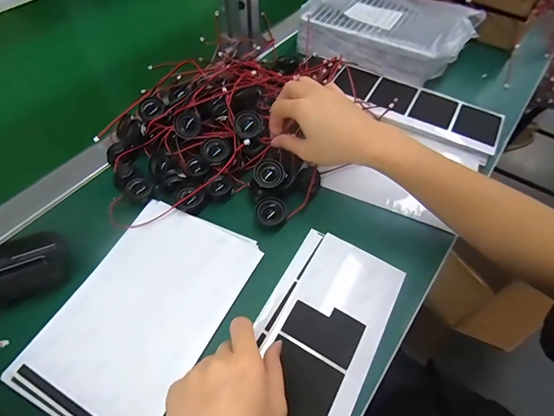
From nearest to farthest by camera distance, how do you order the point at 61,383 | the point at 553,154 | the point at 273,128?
1. the point at 61,383
2. the point at 273,128
3. the point at 553,154

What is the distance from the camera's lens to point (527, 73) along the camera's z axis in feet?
1.685

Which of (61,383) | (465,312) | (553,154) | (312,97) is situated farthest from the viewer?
(553,154)

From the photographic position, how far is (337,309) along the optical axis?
29.0cm

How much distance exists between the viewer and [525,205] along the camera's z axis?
0.277 m

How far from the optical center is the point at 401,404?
387 mm

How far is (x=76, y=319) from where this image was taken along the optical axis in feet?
0.933

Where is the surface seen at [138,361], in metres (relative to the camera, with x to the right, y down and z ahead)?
(-0.113, 0.125, 0.272)

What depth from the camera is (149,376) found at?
0.868 ft

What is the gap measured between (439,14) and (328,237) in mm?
360

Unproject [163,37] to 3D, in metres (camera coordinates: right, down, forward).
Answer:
(-0.292, -0.437, 0.871)

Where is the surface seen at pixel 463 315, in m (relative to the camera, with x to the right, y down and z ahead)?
(0.396, 0.227, 0.721)

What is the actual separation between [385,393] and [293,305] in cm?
20.3

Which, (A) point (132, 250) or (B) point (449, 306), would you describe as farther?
(B) point (449, 306)

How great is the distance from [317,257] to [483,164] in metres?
0.238

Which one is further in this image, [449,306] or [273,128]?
[449,306]

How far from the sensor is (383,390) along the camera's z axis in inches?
15.63

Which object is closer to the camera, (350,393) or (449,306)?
(350,393)

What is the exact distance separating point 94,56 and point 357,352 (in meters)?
0.896

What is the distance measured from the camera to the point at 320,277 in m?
0.305

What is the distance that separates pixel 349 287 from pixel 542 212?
16.4cm

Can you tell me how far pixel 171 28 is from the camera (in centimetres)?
86.7

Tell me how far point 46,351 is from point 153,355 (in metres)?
0.082
